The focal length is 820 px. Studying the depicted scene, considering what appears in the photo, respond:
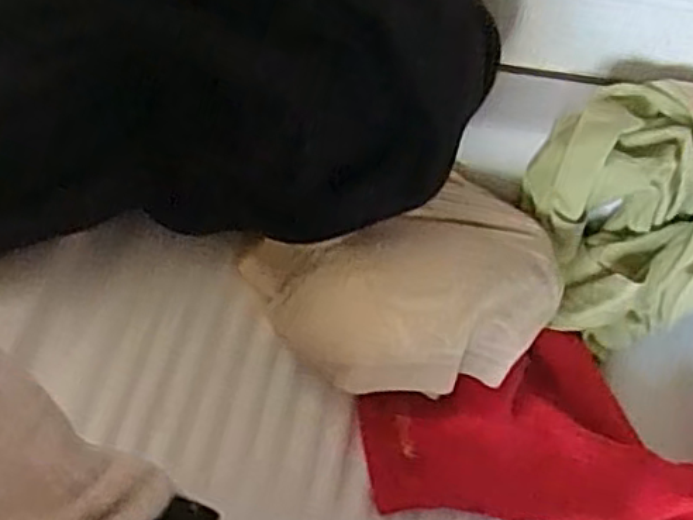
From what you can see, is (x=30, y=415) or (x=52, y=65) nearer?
(x=30, y=415)

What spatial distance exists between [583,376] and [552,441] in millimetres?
64

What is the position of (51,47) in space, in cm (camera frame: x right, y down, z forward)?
(-16.2, -11.7, 43.7)

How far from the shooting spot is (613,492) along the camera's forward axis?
430 millimetres

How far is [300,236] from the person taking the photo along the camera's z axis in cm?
46.0

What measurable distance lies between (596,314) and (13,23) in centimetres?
37.0

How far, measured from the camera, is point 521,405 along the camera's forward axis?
450 mm

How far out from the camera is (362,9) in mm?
403

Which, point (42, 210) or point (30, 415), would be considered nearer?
point (30, 415)

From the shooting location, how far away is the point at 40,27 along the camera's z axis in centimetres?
43.9

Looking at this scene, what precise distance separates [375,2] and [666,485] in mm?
280

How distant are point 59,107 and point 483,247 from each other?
246 mm

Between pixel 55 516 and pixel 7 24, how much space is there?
28.1 cm

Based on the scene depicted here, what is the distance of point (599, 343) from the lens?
51.4 centimetres

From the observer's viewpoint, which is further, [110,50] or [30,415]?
[110,50]

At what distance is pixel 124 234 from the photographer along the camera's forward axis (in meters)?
0.46

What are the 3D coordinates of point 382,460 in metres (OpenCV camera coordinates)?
(0.018, 0.106, 0.445)

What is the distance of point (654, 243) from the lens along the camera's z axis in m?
0.48

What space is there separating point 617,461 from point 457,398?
0.09m

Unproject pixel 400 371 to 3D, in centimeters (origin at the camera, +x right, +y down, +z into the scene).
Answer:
(2.7, 5.6, 42.2)

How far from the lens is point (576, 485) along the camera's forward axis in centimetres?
43.5
